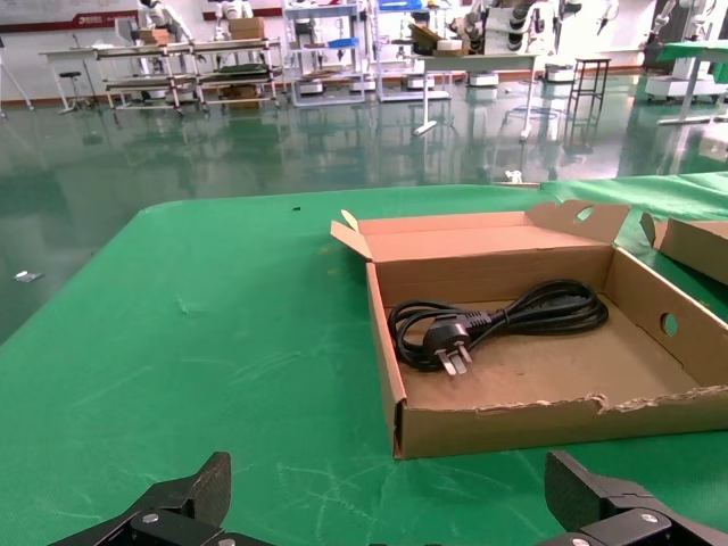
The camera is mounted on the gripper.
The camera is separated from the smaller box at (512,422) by 0.3 m.
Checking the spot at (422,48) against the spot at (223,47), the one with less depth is the spot at (422,48).
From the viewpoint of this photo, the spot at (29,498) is 0.3 m away.
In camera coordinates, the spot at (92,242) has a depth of 2.3 m.
